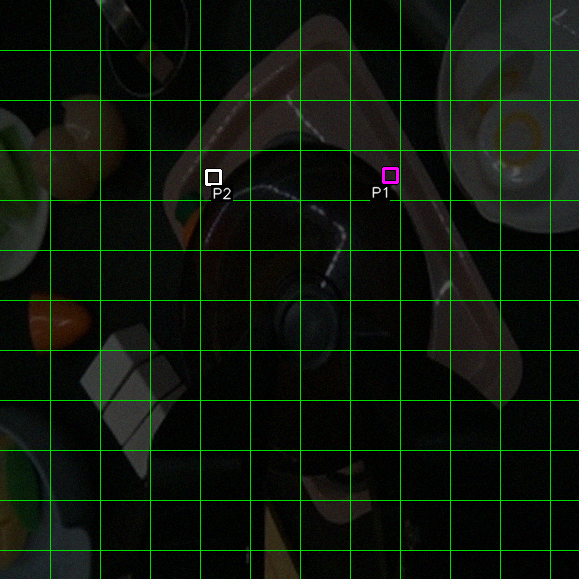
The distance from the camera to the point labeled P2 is 27.5 centimeters.
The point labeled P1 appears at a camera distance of 25.2 centimeters.
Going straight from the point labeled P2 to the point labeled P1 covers 13.2 centimeters.
